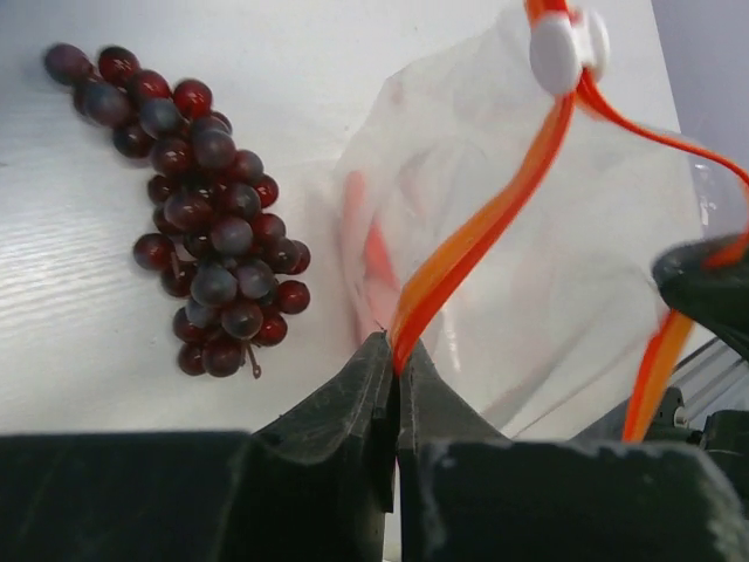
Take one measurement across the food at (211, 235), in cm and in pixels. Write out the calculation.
Real size ≈ 17.1 cm
Opposite edges: (129, 51), (261, 346)
Apparent size = √((261 − 129)² + (346 − 51)²) = 323 px
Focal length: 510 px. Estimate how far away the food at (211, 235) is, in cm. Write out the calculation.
Distance = focal length × real size ÷ apparent size = 510 × 17.1 ÷ 323 = 27.0 cm
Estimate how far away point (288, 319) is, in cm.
32.2
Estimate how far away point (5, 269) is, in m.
0.244
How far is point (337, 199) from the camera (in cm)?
35.0
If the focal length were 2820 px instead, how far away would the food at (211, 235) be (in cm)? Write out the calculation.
Distance = focal length × real size ÷ apparent size = 2820 × 17.1 ÷ 323 = 149.3 cm
